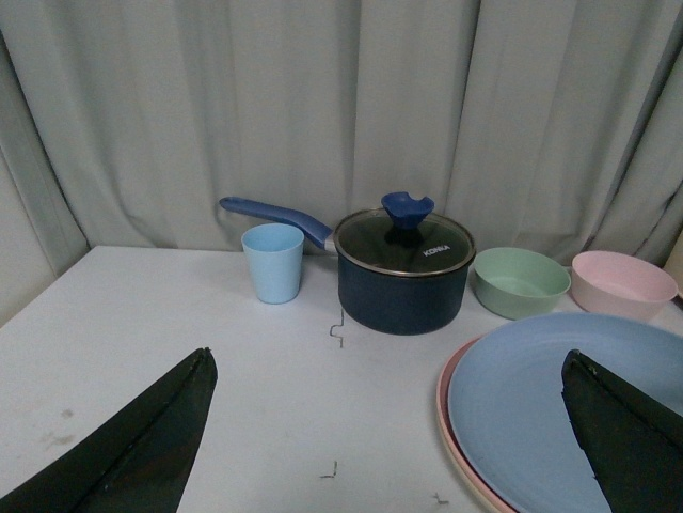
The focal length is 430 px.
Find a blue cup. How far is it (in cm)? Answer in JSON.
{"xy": [271, 271], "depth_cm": 51.5}
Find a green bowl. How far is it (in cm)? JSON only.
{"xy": [520, 283], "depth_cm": 59.0}
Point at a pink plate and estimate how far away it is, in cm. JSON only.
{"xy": [485, 494], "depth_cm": 31.1}
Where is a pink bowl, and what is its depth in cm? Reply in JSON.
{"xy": [636, 283], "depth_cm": 57.9}
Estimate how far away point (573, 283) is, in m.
0.557
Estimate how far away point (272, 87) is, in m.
0.496
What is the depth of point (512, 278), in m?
0.598
